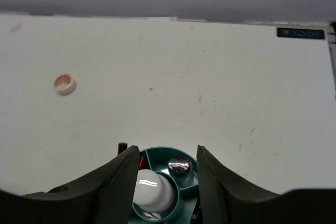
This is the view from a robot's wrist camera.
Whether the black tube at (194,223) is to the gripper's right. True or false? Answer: true
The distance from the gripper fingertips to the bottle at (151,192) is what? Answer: 3.1 inches
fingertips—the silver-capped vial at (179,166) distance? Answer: 5.6 inches
